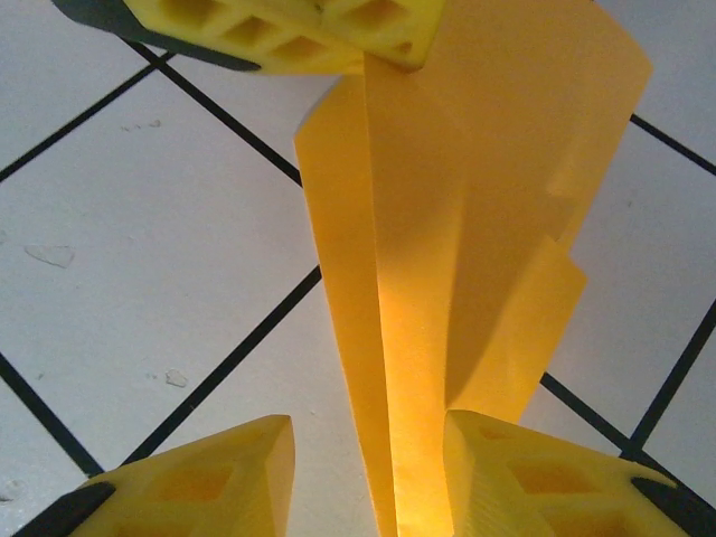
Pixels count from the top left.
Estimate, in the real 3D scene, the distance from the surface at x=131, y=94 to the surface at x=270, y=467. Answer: around 14.2 centimeters
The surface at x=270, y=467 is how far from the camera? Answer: around 7.4 centimeters
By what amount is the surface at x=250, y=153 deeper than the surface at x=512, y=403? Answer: around 2.6 centimeters
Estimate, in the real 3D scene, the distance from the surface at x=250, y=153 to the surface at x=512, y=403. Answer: around 11.4 centimeters
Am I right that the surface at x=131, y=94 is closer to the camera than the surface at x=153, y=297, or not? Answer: no
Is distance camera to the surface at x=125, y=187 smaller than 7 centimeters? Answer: no
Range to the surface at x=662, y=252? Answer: around 14.2 centimeters
